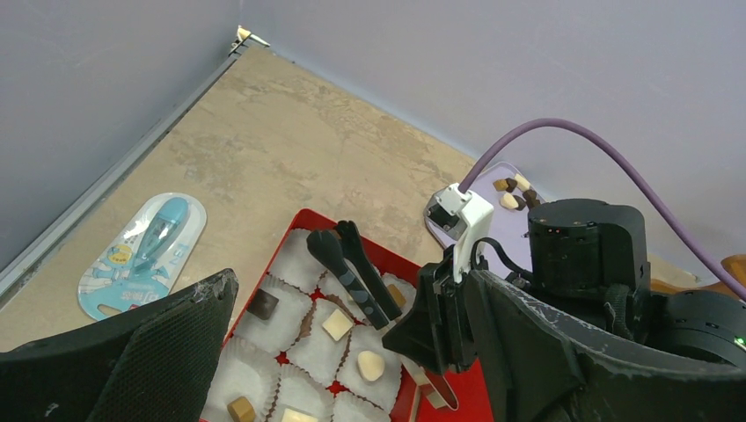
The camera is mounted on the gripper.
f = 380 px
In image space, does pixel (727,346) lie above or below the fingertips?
Pixel (727,346) appears below the fingertips in the image.
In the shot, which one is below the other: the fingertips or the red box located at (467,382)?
The red box located at (467,382) appears below the fingertips in the shot.
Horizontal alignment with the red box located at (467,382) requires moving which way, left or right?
The red box located at (467,382)? right.
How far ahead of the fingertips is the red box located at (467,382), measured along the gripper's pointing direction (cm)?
About 8.0 centimeters.
